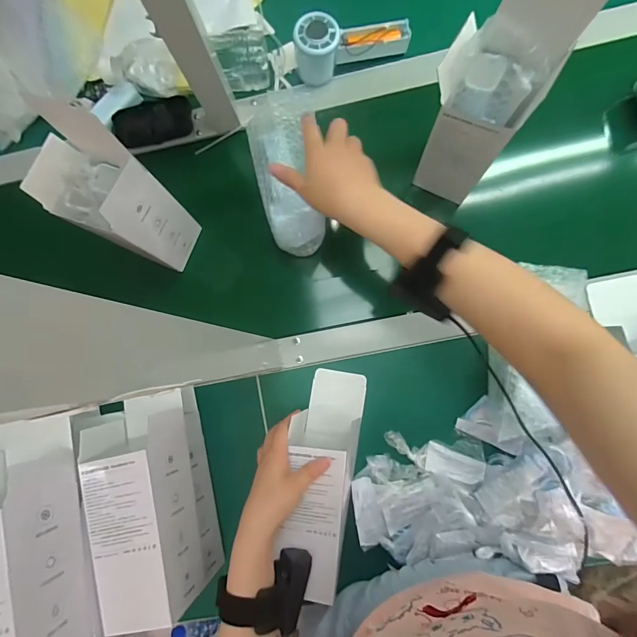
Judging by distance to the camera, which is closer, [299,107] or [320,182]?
[320,182]

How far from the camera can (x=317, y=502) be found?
1.335ft

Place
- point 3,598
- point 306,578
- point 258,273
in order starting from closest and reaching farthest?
point 3,598, point 306,578, point 258,273

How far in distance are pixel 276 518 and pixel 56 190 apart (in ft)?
1.282

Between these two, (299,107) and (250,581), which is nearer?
(250,581)

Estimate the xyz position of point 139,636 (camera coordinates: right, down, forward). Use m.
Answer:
(-0.189, 0.336, 0.381)

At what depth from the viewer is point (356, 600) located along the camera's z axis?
0.410 m

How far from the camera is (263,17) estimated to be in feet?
1.782

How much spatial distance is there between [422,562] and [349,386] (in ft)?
0.717

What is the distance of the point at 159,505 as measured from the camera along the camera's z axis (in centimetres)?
35.9

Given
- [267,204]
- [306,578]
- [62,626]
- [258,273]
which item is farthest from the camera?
[258,273]

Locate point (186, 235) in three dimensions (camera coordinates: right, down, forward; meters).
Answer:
(-0.177, -0.110, 0.494)

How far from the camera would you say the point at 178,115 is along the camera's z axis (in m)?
0.521

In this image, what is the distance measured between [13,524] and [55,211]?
0.935 feet

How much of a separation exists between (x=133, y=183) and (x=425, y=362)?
0.397m

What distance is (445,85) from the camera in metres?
0.341

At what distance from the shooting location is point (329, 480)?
16.13 inches

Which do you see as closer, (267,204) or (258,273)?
(267,204)

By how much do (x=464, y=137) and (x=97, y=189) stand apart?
0.369m

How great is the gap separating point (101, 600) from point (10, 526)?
11.9 centimetres

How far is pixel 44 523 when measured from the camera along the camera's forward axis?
1.050 feet

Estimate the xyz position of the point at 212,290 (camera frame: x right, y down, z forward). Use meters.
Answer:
(-0.154, -0.040, 0.532)

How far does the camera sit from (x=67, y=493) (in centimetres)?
34.6
